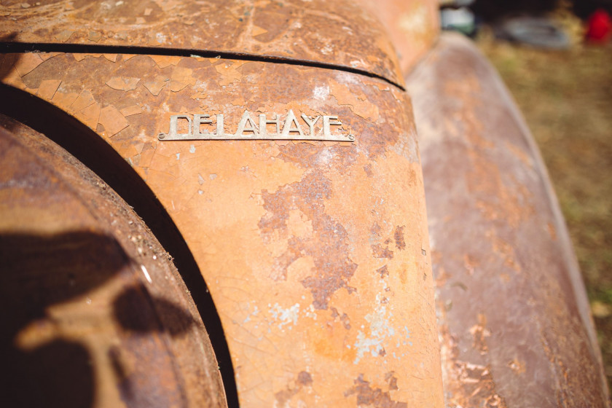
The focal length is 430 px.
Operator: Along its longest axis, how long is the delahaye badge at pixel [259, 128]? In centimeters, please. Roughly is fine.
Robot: 14 cm
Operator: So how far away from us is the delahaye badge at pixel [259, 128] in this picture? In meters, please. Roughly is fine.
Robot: 0.32 m
